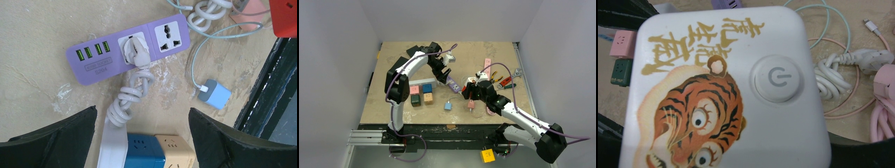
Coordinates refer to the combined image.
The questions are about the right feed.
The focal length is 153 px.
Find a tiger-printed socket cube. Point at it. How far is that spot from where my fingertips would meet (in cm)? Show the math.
Where the fingertips would meet: pixel (747, 113), depth ~ 14.8 cm
Tiger-printed socket cube: pixel (724, 87), depth ~ 6.0 cm
Forward = object depth - fingertip depth = 6.0 - 14.8 = -8.8 cm
Right of the fingertips ~ -0.8 cm
Down from the fingertips ~ -2.6 cm
Total distance = sqrt(forward**2 + right**2 + down**2) = sqrt((-8.8)**2 + (-0.8)**2 + (-2.6)**2) = 9.2 cm
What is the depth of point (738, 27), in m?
0.07
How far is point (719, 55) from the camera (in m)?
0.06
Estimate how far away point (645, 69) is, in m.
0.06
